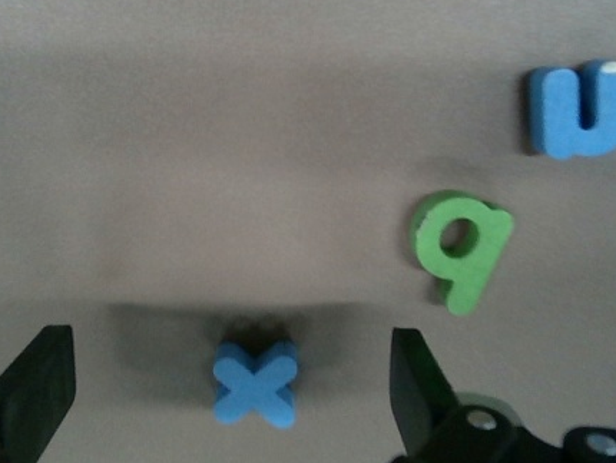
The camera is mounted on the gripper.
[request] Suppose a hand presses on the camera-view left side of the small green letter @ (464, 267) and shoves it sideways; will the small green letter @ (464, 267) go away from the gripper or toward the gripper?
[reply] away from the gripper
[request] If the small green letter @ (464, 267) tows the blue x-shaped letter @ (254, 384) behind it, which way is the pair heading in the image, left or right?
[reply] right
